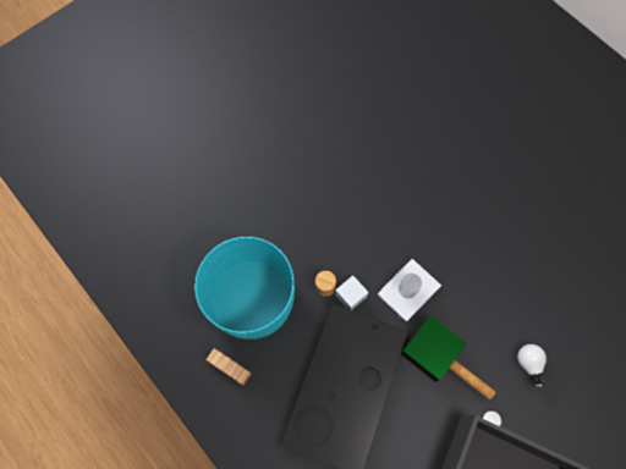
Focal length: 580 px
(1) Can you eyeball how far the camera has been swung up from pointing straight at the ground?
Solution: 19°
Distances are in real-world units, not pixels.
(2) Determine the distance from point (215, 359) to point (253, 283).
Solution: 12.2 cm
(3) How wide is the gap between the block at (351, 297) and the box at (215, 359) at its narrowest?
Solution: 16.6 cm
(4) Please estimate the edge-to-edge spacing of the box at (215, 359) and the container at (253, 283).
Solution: 2.9 cm
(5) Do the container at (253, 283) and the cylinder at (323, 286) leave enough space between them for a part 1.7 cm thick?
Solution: yes
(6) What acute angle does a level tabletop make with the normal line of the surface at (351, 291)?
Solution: 90°
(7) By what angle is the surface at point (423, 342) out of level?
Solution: 0°
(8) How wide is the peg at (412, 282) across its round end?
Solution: 2.9 cm
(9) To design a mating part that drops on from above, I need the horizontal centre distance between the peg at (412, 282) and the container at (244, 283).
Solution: 23.0 cm
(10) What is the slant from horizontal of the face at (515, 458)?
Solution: 0°
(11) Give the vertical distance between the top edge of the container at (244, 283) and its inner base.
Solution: 9.4 cm
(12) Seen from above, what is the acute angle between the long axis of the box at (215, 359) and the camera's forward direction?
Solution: 55°
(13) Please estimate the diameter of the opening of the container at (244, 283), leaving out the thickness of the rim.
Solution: 12.7 cm
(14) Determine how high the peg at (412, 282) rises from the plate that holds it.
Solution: 3.9 cm
